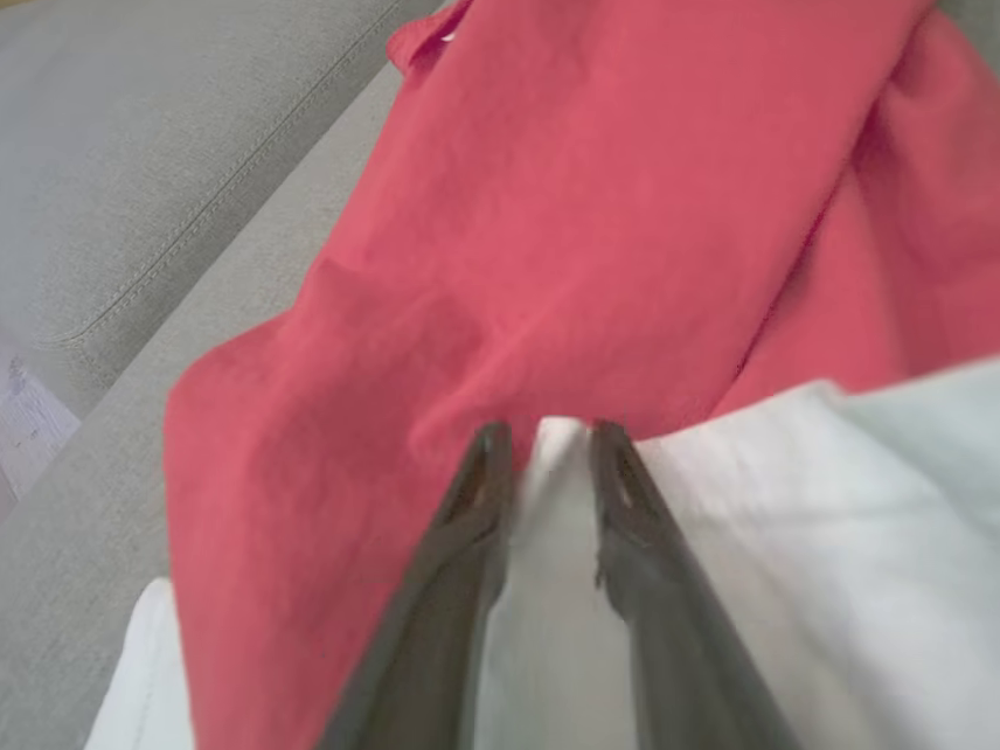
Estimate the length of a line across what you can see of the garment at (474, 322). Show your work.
Actual span ≈ 17.2 cm
Edge pixels: (167, 494), (968, 47)
Span in pixels = √((968 - 167)² + (494 - 47)²) = 917 px
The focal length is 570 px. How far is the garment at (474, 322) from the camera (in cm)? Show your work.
Distance from the camera = focal length · actual span / span in pixels = 570 · 17.2 / 917 = 10.7 cm
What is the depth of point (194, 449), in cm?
10.0
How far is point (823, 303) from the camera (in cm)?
9.9
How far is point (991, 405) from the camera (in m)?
0.085
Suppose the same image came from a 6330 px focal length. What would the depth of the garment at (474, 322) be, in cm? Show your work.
Distance from the camera = focal length · actual span / span in pixels = 6330 · 17.2 / 917 = 118.7 cm
